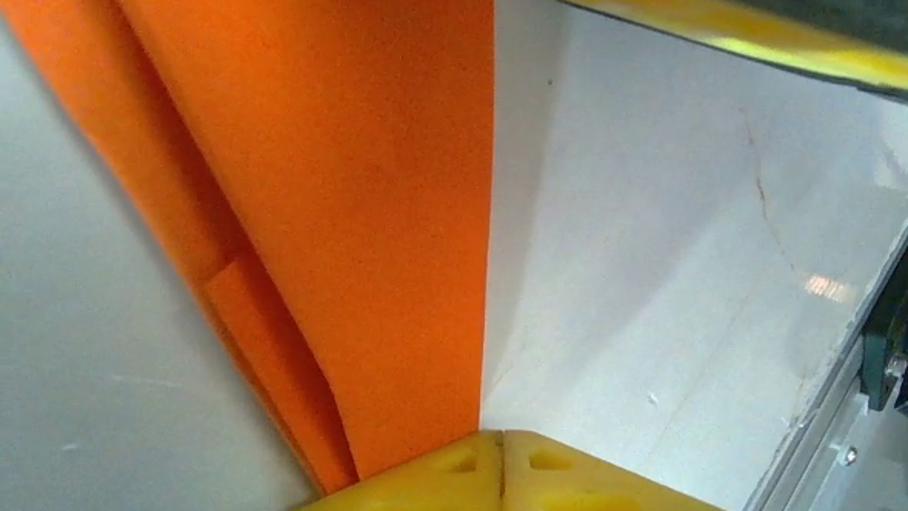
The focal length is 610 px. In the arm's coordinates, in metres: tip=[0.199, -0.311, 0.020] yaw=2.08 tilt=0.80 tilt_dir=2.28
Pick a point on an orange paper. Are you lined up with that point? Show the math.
Orange paper: at (354, 177)
Where the gripper would land if lowered vertically: (481, 448)
Gap right in the picture ≈ -0.022 m
Gap up in the picture ≈ 0.049 m
Picture right, in the arm's axes = (cos(yaw), sin(yaw)) = (cos(2.08), sin(2.08)) = (-0.487, 0.873)
Picture up, in the arm's axes = (-sin(yaw), cos(yaw)) = (-0.873, -0.487)
Move = gap right × picture right + gap up × picture up = -0.022 × (-0.487, 0.873) + 0.049 × (-0.873, -0.487) = (-0.032, -0.043) m
Target = tip + move = (0.199, -0.311) + (-0.032, -0.043) = (0.167, -0.354) m
Distance to move = √((-0.032)² + (-0.043)²) = 0.054 m
Lined up (within 0.02 m)? 0.054 ≥ 0.02, so no
